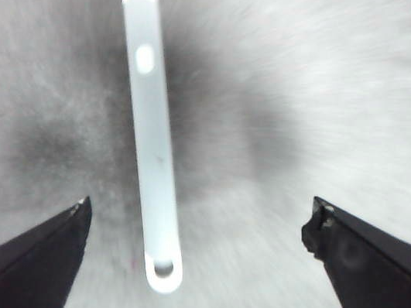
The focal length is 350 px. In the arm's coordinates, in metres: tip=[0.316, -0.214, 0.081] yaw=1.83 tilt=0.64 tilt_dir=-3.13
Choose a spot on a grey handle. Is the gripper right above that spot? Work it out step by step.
Grey handle: pixel (153, 146)
Spot straight below the gripper: (180, 217)
Offset right in the image ~ -0.016 m
Offset up in the image ~ 0.036 m
Image right, in the arm's axes = (cos(yaw), sin(yaw)) = (cos(1.83), sin(1.83)) = (-0.256, 0.967)
Image up, in the arm's axes = (-sin(yaw), cos(yaw)) = (-0.967, -0.256)
Move = offset right * image right + offset up * image up = -0.016 * (-0.256, 0.967) + 0.036 * (-0.967, -0.256) = (-0.031, -0.025) m
Target = tip + move = (0.316, -0.214) + (-0.031, -0.025) = (0.285, -0.239) m
Distance to move = sqrt((-0.031)**2 + (-0.025)**2) = 0.040 m
Lined up (within 0.02 m)? 0.040 >= 0.02, so no
